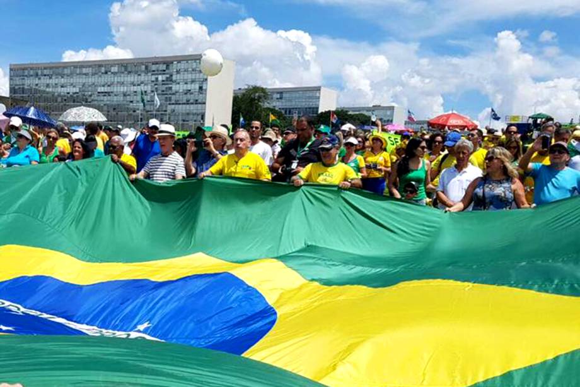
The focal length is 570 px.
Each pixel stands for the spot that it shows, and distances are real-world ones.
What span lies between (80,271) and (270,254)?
6.17ft

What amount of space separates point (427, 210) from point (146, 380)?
3688mm

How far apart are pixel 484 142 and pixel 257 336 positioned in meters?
8.44

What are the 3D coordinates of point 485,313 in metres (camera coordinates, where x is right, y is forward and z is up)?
(1.16, 3.39, -0.71)

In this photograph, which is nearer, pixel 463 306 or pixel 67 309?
pixel 463 306

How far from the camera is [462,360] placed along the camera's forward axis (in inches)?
120

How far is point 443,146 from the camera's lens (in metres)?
8.98

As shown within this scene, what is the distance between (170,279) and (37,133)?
10786 millimetres

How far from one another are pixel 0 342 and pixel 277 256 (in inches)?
117

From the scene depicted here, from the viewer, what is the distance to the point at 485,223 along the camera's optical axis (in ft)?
16.2

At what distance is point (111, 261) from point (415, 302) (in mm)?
3337

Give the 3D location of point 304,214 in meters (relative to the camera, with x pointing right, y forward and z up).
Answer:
(0.14, 5.77, -0.22)

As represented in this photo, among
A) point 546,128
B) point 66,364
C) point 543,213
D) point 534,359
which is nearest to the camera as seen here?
point 66,364

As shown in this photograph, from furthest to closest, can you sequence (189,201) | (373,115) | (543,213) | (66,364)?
(373,115) > (189,201) > (543,213) > (66,364)

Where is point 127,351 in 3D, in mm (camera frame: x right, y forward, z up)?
(-748, 2627, -727)

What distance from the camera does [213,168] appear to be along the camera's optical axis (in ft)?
21.2

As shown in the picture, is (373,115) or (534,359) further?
(373,115)

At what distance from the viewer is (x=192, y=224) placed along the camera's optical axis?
19.9ft

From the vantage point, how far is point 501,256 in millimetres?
4457

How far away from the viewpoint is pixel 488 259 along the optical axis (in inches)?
176

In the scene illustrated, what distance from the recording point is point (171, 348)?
2.87m

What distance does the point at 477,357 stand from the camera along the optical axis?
304 centimetres

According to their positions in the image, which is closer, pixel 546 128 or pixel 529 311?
pixel 529 311
